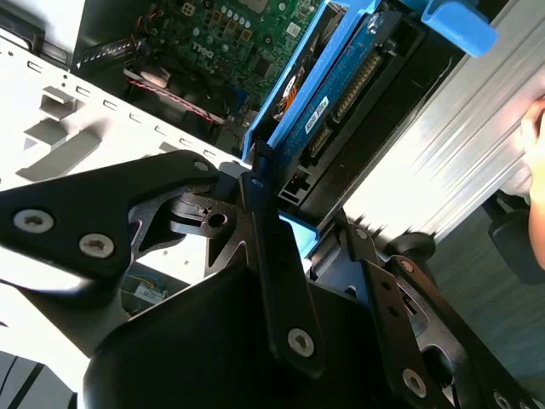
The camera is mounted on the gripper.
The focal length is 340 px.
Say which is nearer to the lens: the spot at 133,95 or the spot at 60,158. spot at 133,95
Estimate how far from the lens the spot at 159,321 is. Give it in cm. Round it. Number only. 6
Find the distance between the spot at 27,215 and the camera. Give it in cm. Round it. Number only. 6
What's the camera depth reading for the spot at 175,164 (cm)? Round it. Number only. 10
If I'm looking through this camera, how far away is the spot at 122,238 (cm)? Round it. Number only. 7
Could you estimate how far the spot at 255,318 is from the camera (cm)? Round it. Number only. 7
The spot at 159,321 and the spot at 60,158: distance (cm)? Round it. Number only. 42
